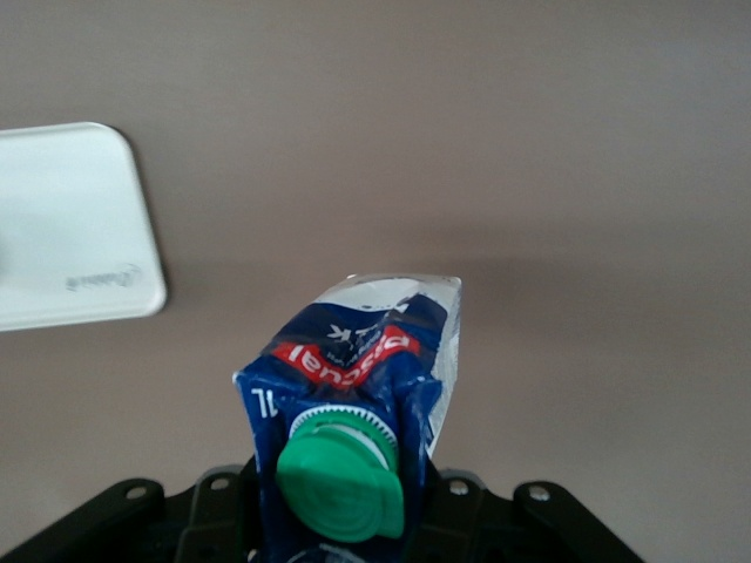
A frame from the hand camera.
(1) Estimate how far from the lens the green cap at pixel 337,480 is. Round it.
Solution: 0.11 m.
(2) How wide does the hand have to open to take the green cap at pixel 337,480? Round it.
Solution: 0.03 m.
